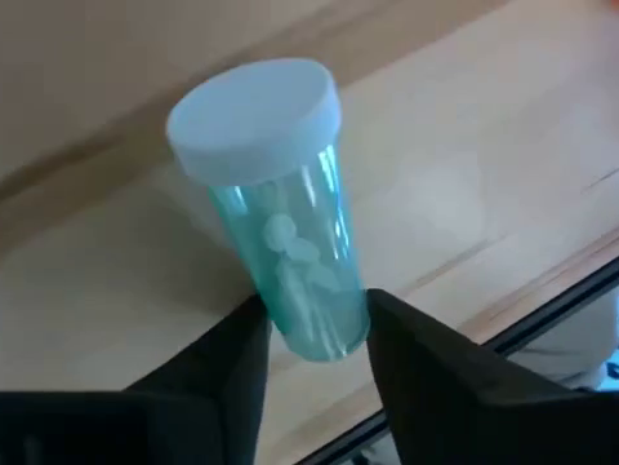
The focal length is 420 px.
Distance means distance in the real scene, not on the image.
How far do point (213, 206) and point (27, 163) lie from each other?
3.1cm

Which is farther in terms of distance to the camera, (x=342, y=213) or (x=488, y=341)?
(x=488, y=341)

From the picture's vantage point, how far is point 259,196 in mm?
68

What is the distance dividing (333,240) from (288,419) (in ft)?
0.21

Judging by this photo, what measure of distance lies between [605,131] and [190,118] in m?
0.10

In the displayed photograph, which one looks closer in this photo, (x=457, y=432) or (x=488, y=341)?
(x=457, y=432)

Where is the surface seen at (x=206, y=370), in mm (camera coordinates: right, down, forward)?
(-16, 21, 63)

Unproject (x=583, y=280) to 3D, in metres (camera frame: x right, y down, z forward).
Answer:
(0.087, 0.016, 0.141)

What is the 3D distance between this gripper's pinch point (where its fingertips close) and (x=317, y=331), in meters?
0.02

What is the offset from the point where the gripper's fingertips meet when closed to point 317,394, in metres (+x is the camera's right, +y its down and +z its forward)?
(0.001, 0.026, 0.010)

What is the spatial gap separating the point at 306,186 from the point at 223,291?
0.03 metres

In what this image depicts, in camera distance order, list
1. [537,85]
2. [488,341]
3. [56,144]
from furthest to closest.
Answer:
[488,341] → [537,85] → [56,144]

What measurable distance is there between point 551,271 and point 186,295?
10.8 centimetres

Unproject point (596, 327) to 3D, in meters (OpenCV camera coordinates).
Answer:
(0.105, 0.035, 0.160)

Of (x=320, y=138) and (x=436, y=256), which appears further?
(x=436, y=256)

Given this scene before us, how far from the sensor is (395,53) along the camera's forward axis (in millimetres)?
75

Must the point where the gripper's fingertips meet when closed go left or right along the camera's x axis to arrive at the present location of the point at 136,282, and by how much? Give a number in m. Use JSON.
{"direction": "left", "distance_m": 0.033}

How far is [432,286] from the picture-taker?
0.369ft

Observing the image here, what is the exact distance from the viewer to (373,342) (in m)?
0.10

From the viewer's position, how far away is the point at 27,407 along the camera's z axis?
3.3cm

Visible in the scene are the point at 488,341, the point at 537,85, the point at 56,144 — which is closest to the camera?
the point at 56,144

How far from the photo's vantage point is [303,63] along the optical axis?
0.07 meters

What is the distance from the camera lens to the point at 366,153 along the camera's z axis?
0.08m

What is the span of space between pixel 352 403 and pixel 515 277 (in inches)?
2.39

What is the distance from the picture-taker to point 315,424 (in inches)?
4.99

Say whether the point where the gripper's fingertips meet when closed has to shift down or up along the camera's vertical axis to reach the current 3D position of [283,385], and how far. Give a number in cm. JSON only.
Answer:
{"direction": "down", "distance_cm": 2.1}

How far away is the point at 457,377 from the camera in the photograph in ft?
0.21
